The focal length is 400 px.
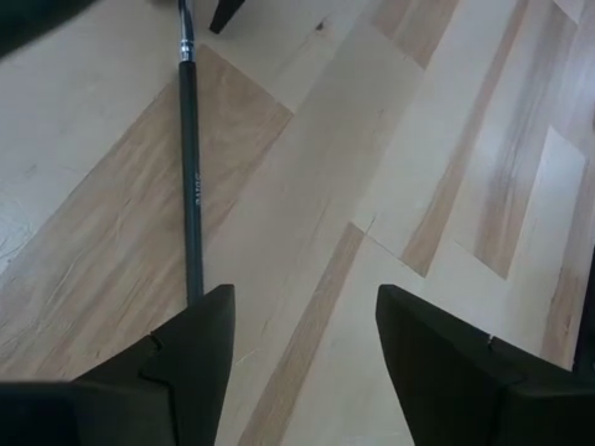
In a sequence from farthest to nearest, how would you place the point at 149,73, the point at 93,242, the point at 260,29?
the point at 260,29 > the point at 149,73 > the point at 93,242

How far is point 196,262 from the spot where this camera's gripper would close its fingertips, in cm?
4.9

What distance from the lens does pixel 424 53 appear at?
0.708 feet

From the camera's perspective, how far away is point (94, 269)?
12.5 centimetres

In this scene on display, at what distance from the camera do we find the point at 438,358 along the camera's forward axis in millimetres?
77

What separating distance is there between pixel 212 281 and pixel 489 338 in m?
0.092

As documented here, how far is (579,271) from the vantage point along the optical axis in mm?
226

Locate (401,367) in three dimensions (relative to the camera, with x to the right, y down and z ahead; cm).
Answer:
(2.3, 3.3, 9.2)

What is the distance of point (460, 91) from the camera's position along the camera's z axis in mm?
221

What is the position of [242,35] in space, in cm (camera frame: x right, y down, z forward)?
(-2.4, -8.0, 17.0)

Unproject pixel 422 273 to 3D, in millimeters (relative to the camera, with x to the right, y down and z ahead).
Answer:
(55, 22, 180)

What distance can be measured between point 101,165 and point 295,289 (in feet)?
0.270

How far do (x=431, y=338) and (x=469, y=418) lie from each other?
0.015 meters

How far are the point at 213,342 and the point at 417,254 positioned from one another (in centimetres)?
12.5

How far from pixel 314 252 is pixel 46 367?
0.322 ft

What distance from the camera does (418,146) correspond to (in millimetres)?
198

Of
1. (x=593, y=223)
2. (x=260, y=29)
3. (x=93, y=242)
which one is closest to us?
(x=93, y=242)

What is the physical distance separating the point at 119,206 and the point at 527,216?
0.202 meters

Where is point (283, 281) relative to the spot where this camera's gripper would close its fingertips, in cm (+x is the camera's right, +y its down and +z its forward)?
(-1.0, 0.2, 4.2)

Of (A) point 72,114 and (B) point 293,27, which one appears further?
(B) point 293,27

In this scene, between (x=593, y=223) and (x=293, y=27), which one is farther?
(x=593, y=223)

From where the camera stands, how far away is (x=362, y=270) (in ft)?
0.549

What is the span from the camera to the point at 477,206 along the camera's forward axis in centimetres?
20.5

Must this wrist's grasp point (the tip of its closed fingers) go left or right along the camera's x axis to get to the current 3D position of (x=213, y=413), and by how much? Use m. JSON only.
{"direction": "left", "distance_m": 0.022}

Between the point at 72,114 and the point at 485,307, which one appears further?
the point at 485,307

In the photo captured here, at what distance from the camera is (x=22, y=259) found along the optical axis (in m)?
0.117

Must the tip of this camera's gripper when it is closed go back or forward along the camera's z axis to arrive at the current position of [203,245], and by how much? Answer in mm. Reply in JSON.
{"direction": "forward", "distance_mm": 32}
